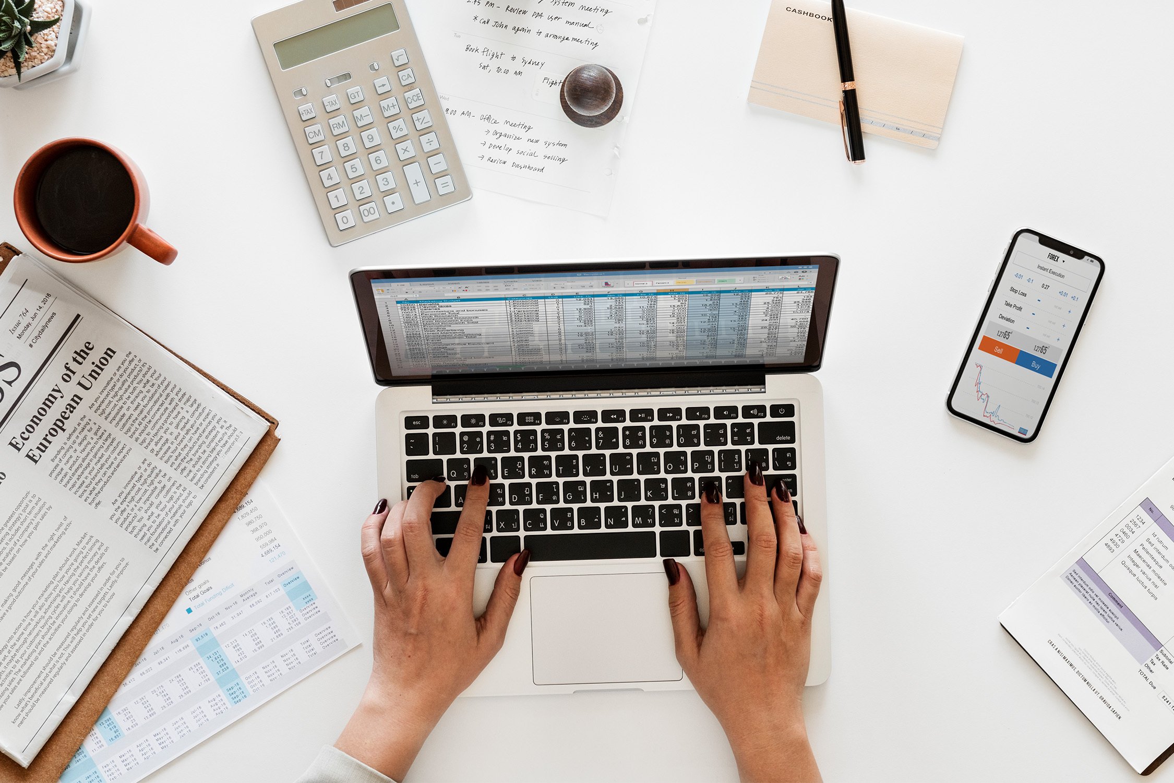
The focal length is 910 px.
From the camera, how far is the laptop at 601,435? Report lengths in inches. Roughly 24.8 in.
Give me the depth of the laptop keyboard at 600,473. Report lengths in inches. Close to 24.8 in.
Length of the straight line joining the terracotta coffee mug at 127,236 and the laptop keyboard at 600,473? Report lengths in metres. roughly 0.354 m
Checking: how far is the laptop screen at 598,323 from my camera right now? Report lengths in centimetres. Maybe 59.6 cm.
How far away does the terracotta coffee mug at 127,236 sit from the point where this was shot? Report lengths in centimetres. I'd say 60.7 cm.
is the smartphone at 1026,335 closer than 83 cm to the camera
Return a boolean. True
